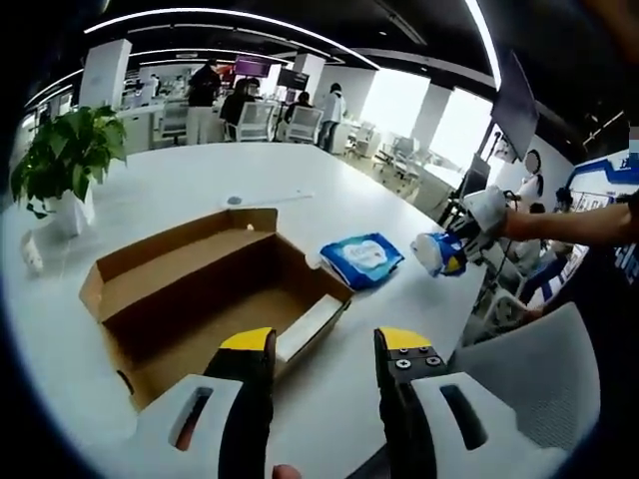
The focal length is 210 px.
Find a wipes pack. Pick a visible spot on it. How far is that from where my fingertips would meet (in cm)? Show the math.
Where the fingertips would meet: at (323, 318), depth ≈ 12.4 cm
Wipes pack: at (364, 259), depth ≈ 41.5 cm
Ahead = object depth - fingertip depth = 41.5 - 12.4 = 29.1 cm
Right of the fingertips ≈ 7.8 cm
Down from the fingertips ≈ -0.6 cm
Distance = sqrt(ahead^2 + right^2 + down^2) = sqrt(29.1^2 + 7.8^2 + (-0.6)^2) = 30.1 cm
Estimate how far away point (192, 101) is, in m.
1.802
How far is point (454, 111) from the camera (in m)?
3.519
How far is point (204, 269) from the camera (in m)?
0.229
